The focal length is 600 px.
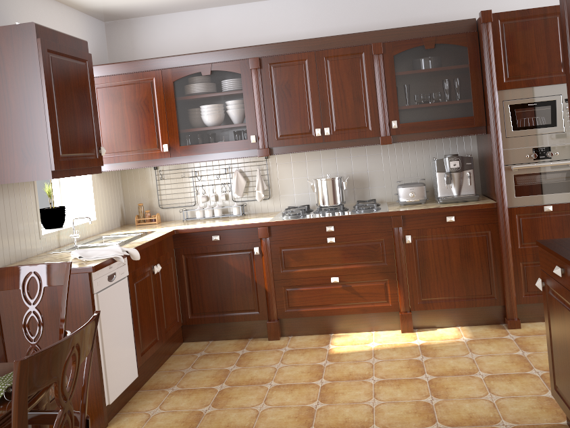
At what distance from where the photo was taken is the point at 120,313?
10.8ft

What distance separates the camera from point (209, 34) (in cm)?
459

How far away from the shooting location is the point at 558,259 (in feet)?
7.49

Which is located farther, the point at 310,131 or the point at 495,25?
the point at 310,131

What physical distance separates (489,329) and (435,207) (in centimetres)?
86

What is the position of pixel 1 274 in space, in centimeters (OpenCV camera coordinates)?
(-111, 23, 237)

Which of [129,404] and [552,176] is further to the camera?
[552,176]

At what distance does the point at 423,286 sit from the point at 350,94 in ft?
4.53

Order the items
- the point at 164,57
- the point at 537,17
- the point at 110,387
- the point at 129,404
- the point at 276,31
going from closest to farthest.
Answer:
the point at 110,387
the point at 129,404
the point at 537,17
the point at 164,57
the point at 276,31

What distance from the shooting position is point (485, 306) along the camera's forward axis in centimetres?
398

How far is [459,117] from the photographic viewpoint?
155 inches

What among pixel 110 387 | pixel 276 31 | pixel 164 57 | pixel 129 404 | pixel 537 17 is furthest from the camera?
pixel 276 31

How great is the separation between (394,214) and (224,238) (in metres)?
1.17

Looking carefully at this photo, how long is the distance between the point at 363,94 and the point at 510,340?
1815mm

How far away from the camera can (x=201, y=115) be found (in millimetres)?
4206

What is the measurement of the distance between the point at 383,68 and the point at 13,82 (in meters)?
2.28

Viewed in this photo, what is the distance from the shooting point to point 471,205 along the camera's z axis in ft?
12.6

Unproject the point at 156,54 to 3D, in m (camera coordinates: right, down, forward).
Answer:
(-1.02, -1.26, 4.67)

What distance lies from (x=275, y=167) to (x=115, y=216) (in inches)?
51.1

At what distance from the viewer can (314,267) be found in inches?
162

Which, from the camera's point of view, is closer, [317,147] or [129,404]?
[129,404]

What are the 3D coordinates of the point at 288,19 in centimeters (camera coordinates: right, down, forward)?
(3, -149, 449)

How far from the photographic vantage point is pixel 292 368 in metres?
3.60
